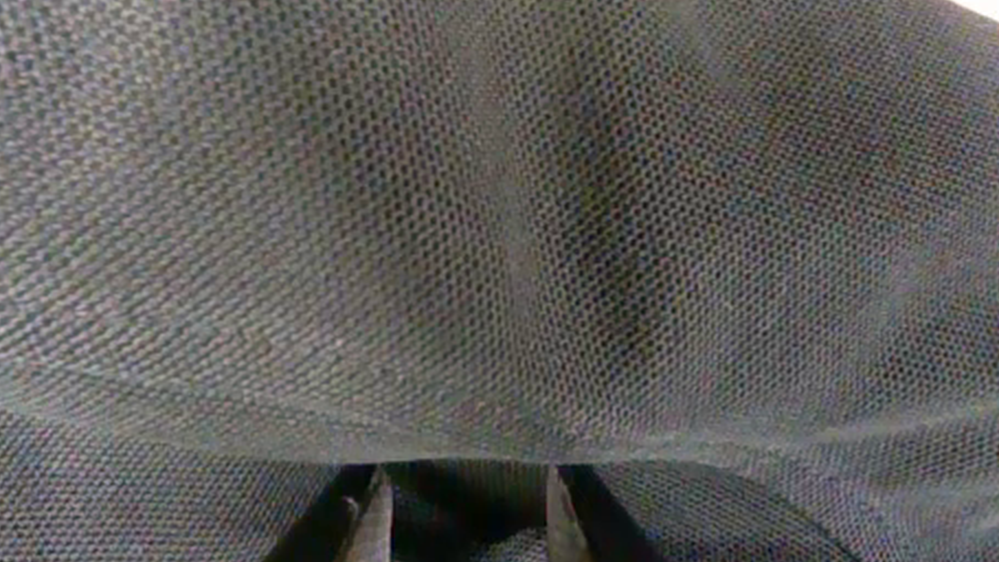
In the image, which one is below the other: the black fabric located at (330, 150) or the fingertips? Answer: the fingertips
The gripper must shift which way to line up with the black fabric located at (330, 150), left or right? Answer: left
